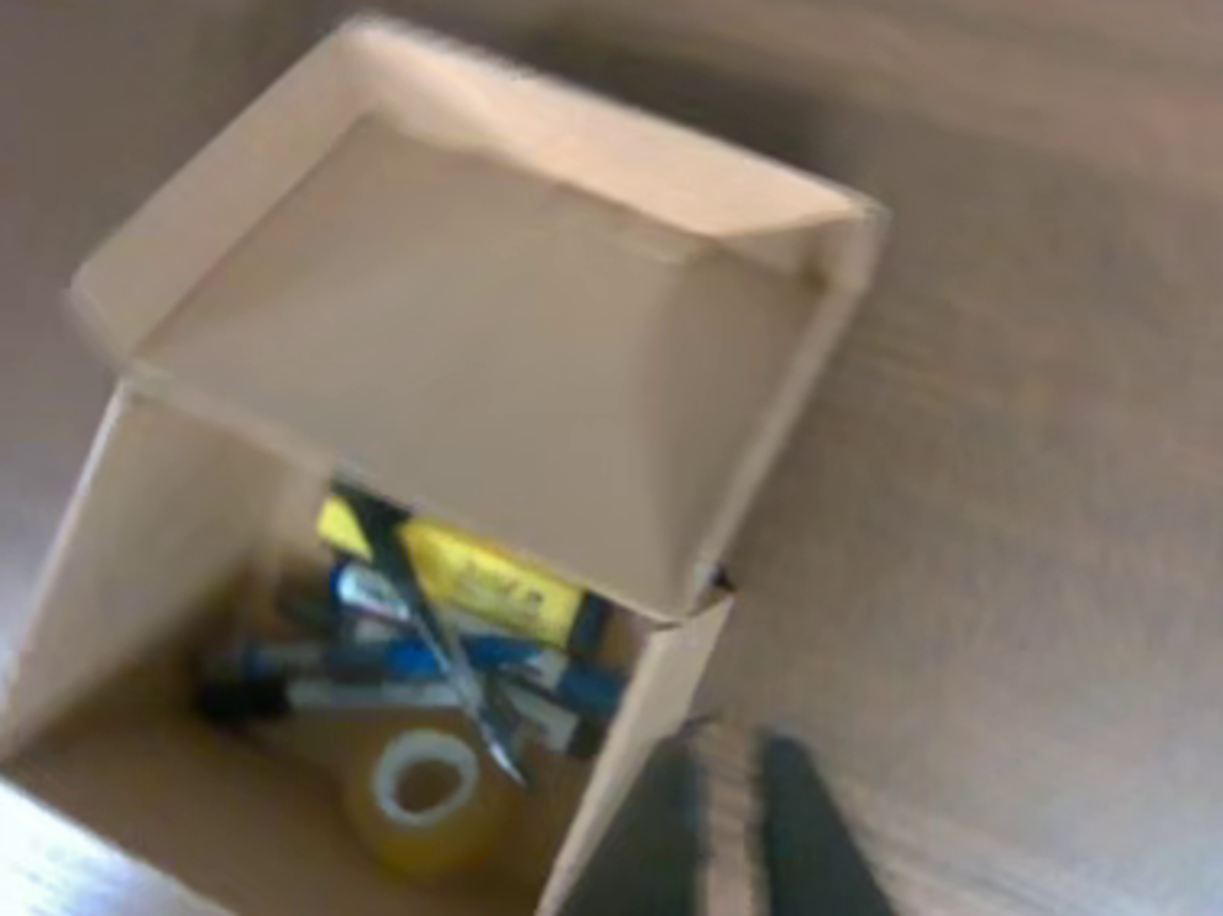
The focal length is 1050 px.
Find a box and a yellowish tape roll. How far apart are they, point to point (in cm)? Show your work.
Box: pixel (467, 292), depth ≈ 34.4 cm
Yellowish tape roll: pixel (425, 791), depth ≈ 37.4 cm
Difference across the image ≈ 17.7 cm
Depth difference = 37.4 - 34.4 = 3.0 cm
Distance = sqrt(difference across the image^2 + depth difference^2) = sqrt(17.7^2 + 3.0^2) = 18.0 cm
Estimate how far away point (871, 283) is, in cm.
38.4
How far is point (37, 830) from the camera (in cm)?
42.9
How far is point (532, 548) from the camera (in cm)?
29.6
